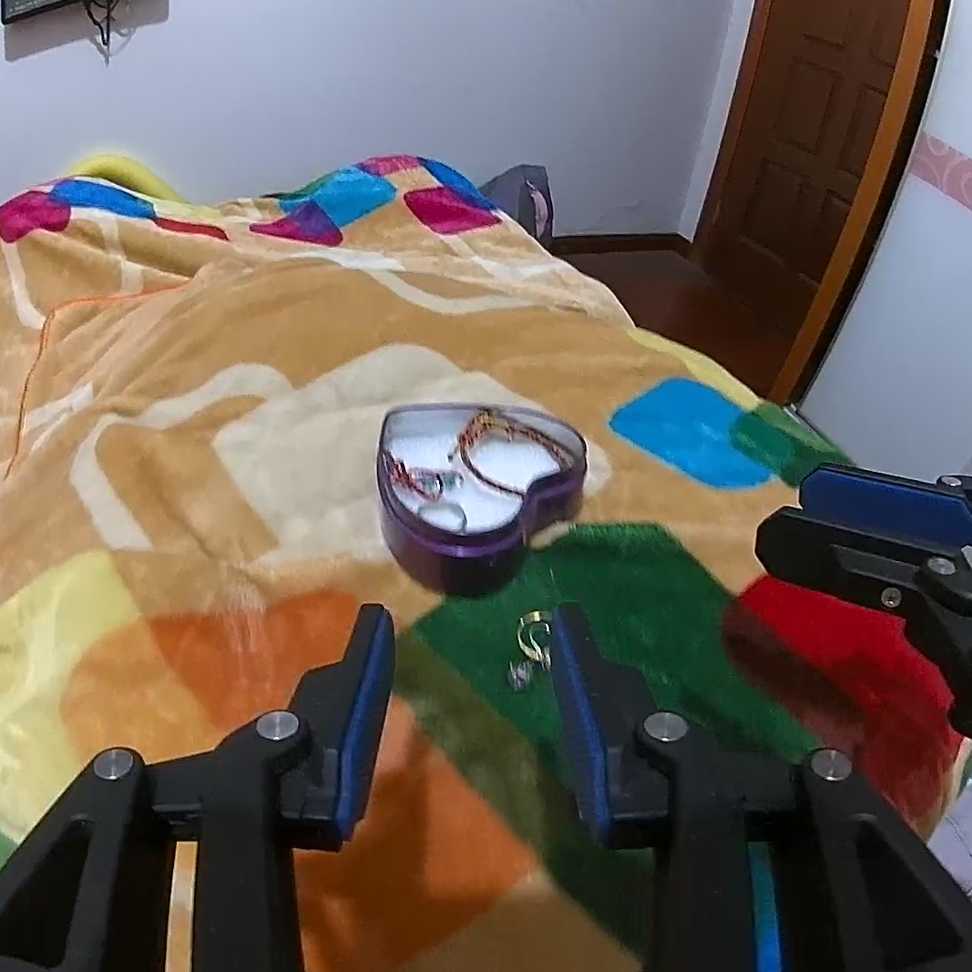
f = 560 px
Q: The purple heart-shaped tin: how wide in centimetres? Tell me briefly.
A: Close to 9.2 centimetres.
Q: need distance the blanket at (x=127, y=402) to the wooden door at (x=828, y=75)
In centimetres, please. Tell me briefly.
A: 207.2 centimetres
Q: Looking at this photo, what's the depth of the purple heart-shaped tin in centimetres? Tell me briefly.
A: Roughly 24.9 centimetres from the viewpoint.
